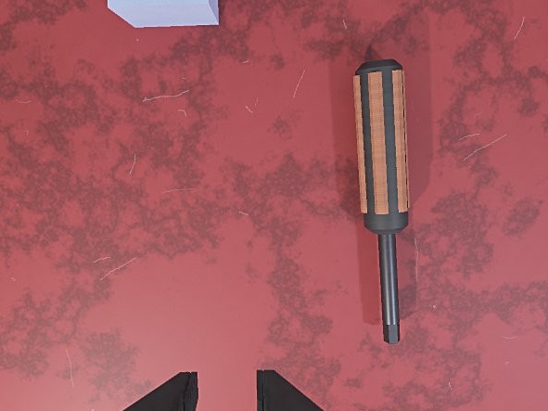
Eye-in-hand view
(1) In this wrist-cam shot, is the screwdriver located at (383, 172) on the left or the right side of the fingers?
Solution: Right.
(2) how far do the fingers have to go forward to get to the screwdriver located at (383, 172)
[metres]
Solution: 0.073 m.
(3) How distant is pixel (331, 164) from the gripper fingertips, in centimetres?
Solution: 12.1 cm.
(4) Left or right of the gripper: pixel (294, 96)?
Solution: Right.
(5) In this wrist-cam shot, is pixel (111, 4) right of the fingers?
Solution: No.
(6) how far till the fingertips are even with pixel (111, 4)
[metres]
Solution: 0.057 m.
